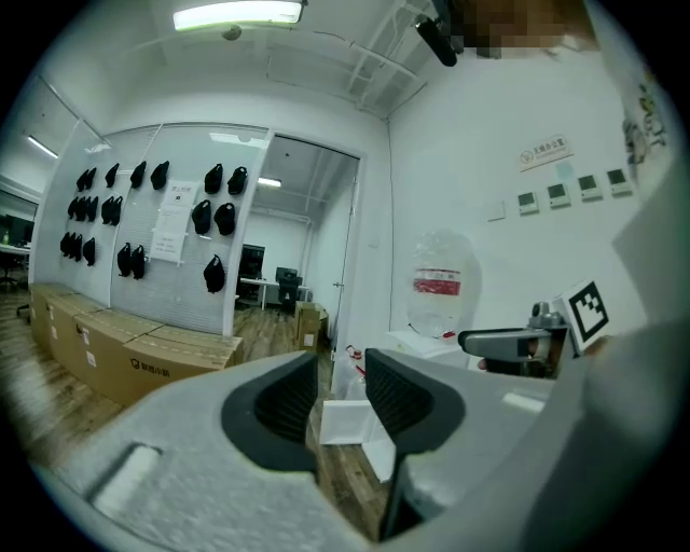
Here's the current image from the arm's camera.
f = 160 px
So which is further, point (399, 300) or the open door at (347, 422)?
point (399, 300)

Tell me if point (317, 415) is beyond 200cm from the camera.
no

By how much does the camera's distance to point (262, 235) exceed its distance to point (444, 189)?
352.0cm

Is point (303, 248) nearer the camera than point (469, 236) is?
no

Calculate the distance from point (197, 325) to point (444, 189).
197.0cm

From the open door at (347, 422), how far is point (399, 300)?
85.7cm

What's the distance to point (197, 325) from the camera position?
95.9cm

